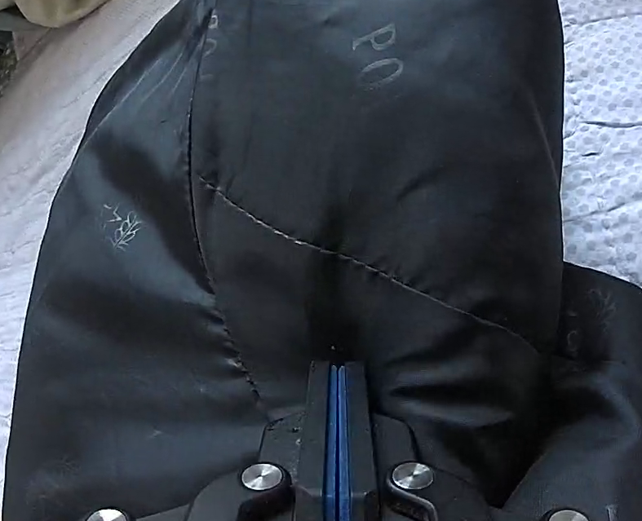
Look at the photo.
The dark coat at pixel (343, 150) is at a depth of 4.6 in.
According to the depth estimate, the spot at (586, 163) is 7.1 in from the camera.
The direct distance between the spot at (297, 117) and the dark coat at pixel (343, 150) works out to 0.7 in.
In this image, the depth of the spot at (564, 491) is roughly 3.6 in.
